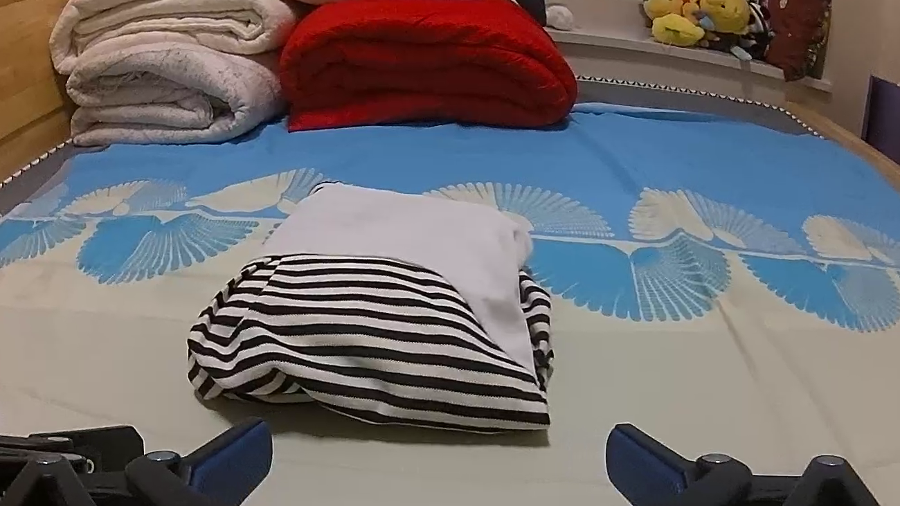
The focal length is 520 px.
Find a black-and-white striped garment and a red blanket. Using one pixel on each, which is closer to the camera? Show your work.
Black-and-white striped garment: at (376, 340), depth ≈ 35.2 cm
Red blanket: at (376, 59), depth ≈ 87.6 cm
Depths: 35.2 < 87.6
Answer: black-and-white striped garment
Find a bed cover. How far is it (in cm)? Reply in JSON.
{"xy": [754, 300], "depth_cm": 49.2}
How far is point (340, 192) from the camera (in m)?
0.511
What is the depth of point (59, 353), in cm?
42.5
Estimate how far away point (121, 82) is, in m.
0.907
